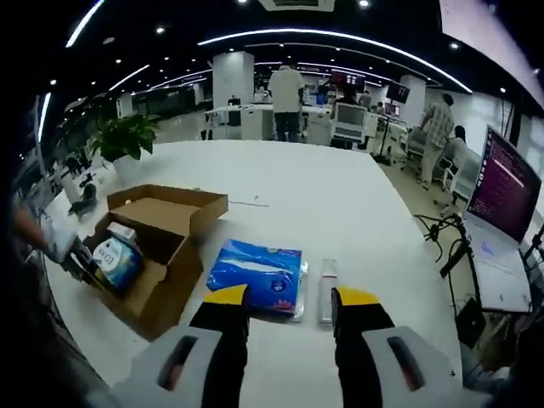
**Question:** Is pixel 391,101 or is the box at 157,246 the farther one from the camera?
**Answer:** It's pixel 391,101.

**Question:** How much distance lies between the blue packet at 259,276 and the box at 157,246, point to point (centimeters)?
**Answer:** About 22.2 cm apart.

**Question:** How far back from the lens is the blue packet at 259,276 (centimeters)?
**Answer:** The depth is 23.8 cm.

